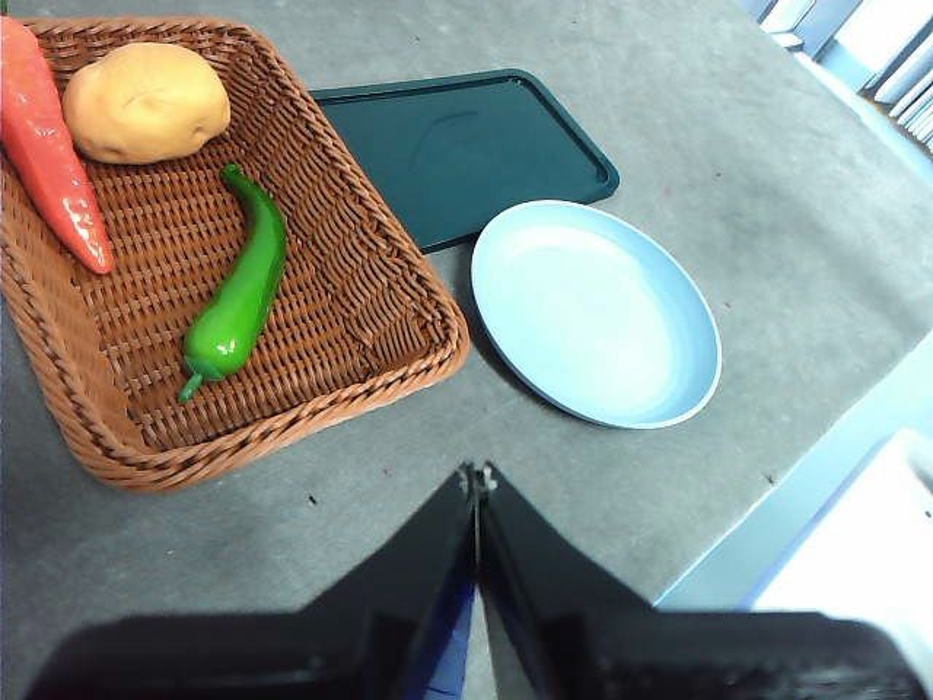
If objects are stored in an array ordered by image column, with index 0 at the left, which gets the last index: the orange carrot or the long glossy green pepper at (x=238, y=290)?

The long glossy green pepper.

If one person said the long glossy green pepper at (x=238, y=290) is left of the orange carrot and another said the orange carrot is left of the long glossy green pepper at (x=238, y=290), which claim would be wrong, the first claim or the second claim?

The first claim.

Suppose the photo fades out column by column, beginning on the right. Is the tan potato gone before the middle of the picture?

No.

